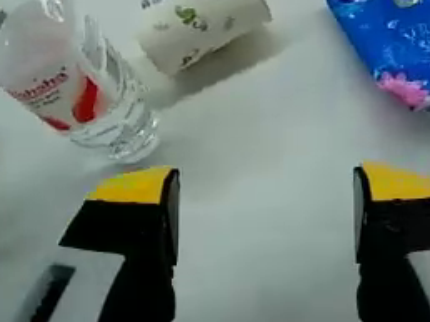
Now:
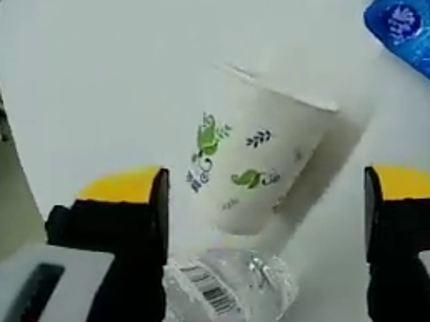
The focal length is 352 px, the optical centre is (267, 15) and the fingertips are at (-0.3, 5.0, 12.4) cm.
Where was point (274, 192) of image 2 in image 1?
[195, 39]
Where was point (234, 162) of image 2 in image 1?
out of view
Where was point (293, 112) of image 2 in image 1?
out of view
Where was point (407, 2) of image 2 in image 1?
out of view
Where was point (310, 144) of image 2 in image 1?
[241, 26]
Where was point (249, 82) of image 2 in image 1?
out of view
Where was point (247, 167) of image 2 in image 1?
[191, 6]
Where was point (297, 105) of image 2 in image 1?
out of view
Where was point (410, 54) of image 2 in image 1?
[340, 12]
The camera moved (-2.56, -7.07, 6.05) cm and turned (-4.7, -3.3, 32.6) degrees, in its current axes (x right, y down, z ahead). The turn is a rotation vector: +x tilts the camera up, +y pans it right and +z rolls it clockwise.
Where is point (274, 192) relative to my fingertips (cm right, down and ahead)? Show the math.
Same point in image 1: (195, 39)
Lens distortion: too large to triangulate
Estimated depth: about 15.8 cm
Right of the camera: about 0.3 cm
Down from the camera: about 8.7 cm
Offset = (right, down, depth) - fingertips = (0.3, 8.7, 15.8) - (-0.3, 5.0, 12.4) = (0.6, 3.7, 3.4) cm
Would closing now pinch that exact spot? no
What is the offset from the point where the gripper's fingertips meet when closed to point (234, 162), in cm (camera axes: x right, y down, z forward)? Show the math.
Same point in image 1: out of view, so can't triangulate
Estimated depth: about 15.5 cm
Right of the camera: about -1.6 cm
Down from the camera: about 6.9 cm
Offset = (right, down, depth) - fingertips = (-1.6, 6.9, 15.5) - (-0.3, 5.0, 12.4) = (-1.3, 1.9, 3.1) cm
Would closing now pinch that exact spot? no
